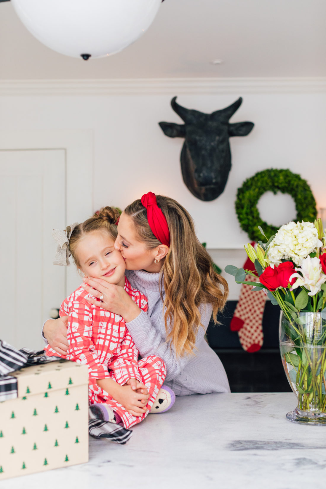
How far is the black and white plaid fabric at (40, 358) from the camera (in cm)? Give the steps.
Edges: (23, 365), (60, 358)
True span: about 7.7 cm
Span in pixels = sqrt((60 - 23)^2 + (365 - 358)^2) = 38 px
Focal length: about 420 px
Depth = focal length * true span / span in pixels = 420 * 7.7 / 38 = 85.1 cm
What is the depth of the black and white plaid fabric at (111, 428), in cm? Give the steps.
Edges: (88, 413), (130, 436)
True span: about 10.0 cm
Span in pixels = sqrt((130 - 88)^2 + (436 - 413)^2) = 48 px
Depth = focal length * true span / span in pixels = 420 * 10.0 / 48 = 87.5 cm
